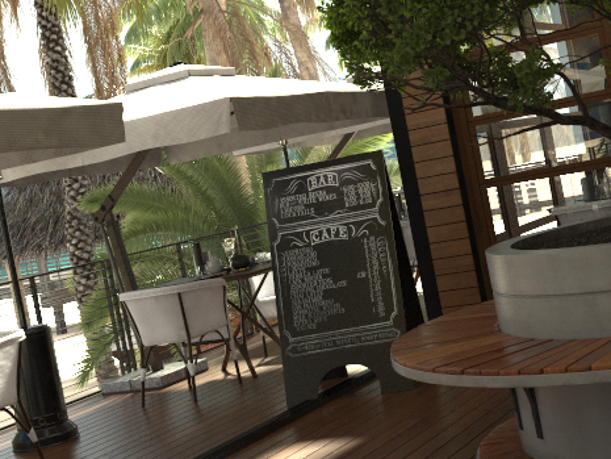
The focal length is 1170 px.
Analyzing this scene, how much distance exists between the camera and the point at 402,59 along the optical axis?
3971 millimetres

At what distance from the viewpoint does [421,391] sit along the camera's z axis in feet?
21.7

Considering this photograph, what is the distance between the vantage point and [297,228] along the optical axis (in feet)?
23.2

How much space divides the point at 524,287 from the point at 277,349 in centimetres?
529

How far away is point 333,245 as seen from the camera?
699 centimetres

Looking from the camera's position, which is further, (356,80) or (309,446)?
(309,446)

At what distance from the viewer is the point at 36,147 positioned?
5.57m

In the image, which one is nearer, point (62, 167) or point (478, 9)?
point (478, 9)

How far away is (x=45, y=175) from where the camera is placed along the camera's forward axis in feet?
29.6

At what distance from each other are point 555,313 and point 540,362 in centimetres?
42

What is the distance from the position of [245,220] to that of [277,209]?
8.16 meters

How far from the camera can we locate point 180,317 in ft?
25.6

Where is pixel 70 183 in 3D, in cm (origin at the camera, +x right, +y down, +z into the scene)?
(-307, -61, 1552)

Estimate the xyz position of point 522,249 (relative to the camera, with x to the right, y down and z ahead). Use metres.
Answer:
(0.94, 0.09, 5.03)

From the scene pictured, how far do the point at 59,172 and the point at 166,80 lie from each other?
4.50 ft

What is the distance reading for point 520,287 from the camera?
4.46 metres

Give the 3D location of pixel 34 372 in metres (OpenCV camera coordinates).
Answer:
(-1.63, 0.86, 7.25)

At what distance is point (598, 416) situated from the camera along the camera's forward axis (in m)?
4.24

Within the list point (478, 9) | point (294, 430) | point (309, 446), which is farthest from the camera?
point (294, 430)

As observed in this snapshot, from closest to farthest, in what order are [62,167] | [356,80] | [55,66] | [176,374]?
1. [356,80]
2. [62,167]
3. [176,374]
4. [55,66]

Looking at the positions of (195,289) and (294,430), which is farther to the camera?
(195,289)

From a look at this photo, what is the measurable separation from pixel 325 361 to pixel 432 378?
267cm

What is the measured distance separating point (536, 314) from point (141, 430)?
3440 mm
